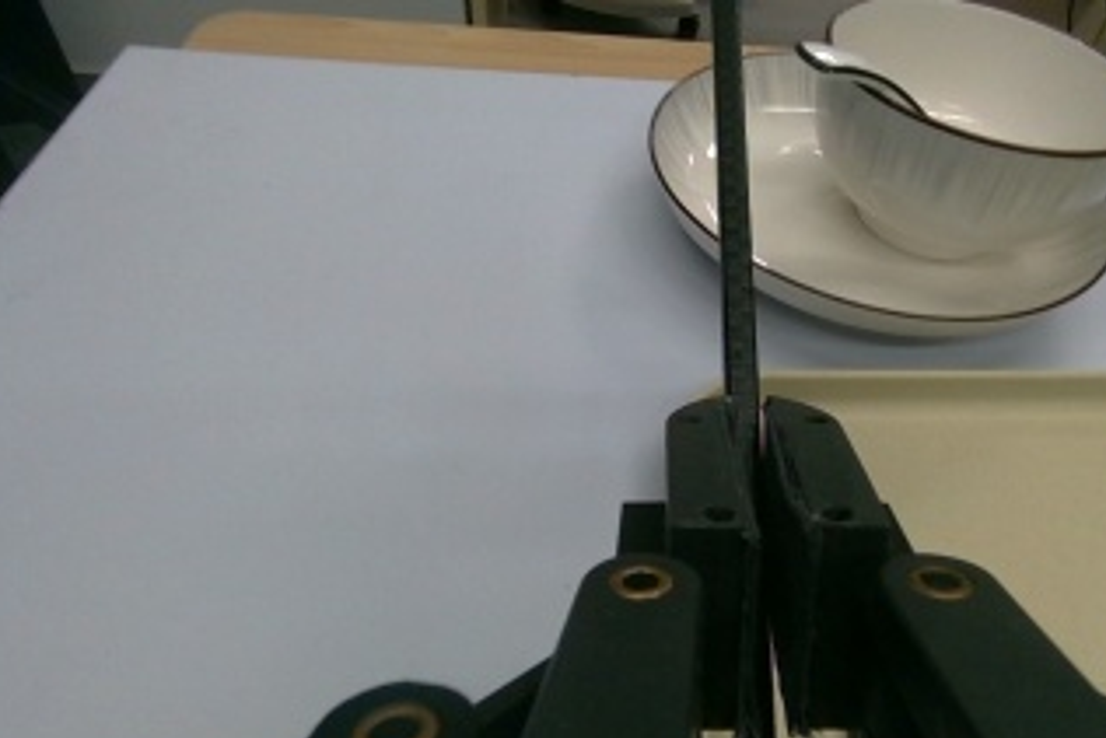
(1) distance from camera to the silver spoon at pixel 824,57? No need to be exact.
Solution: Around 22 cm.
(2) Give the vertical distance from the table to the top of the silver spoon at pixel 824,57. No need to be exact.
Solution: Its top is 9 cm up.
